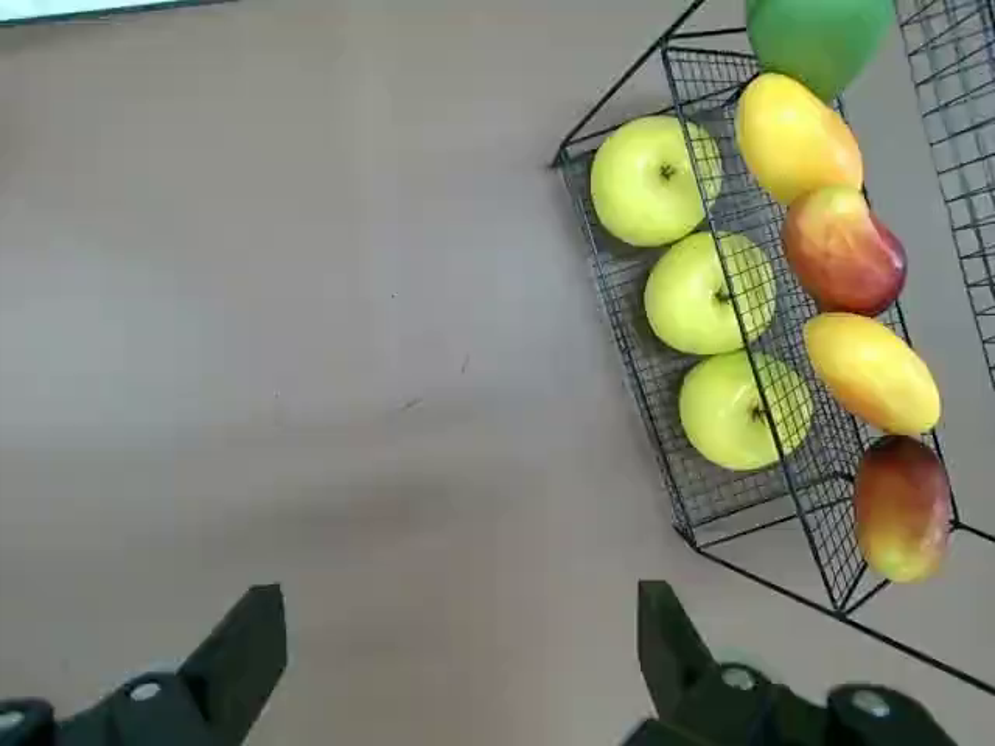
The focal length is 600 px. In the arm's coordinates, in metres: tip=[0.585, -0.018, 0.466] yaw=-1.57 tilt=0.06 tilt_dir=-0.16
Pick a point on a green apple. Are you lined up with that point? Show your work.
Green apple: pixel (726, 426)
Where the gripper would land: (489, 402)
Gap right in the picture ≈ 0.209 m
Gap up in the picture ≈ -0.014 m
Picture right, in the arm's axes = (cos(yaw), sin(yaw)) = (cos(-1.57), sin(-1.57)) = (0.001, -1.000)
Picture up, in the arm's axes = (-sin(yaw), cos(yaw)) = (1.000, 0.001)
Move = gap right * picture right + gap up * picture up = 0.209 * (0.001, -1.000) + (-0.014) * (1.000, 0.001) = (-0.014, -0.209) m
New position = tip + move = (0.585, -0.018) + (-0.014, -0.209) = (0.571, -0.227) m
Length of the move = sqrt((-0.014)^2 + (-0.209)^2) = 0.209 m
Lined up (within 0.02 m)? 0.209 >= 0.02, so no
